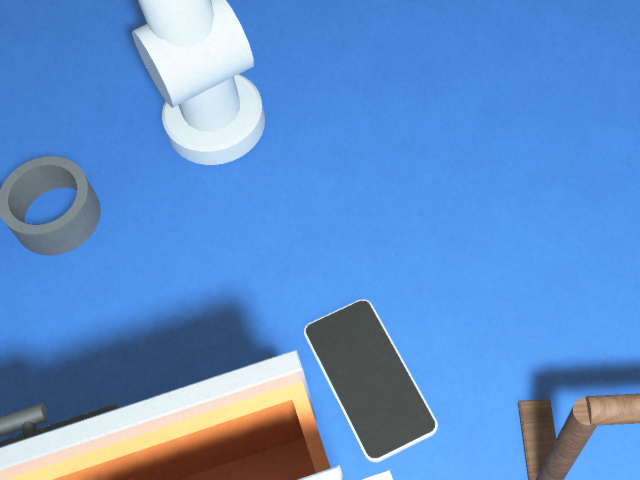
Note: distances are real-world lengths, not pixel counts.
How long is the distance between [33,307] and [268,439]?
1.711ft

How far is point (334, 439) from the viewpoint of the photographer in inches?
34.32

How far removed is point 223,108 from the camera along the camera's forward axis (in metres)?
0.992

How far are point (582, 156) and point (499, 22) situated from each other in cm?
21.2

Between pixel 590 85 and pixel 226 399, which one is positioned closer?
pixel 226 399

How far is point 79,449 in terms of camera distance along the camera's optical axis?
472mm

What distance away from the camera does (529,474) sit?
2.724 feet

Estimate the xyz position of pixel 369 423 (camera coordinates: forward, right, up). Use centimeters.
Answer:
(86.8, 4.7, -17.6)

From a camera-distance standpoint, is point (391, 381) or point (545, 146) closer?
point (391, 381)

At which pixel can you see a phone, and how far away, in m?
(370, 381), 0.888 m

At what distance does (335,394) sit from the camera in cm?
88.6

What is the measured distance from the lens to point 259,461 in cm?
54.0

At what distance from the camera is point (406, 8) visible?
1125 millimetres

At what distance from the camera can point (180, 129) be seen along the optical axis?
3.350ft

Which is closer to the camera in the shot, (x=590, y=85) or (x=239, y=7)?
(x=590, y=85)

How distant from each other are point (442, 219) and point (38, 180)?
0.452 metres

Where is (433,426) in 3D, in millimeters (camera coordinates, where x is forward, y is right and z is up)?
(862, 108, -177)

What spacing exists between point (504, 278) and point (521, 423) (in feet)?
0.516
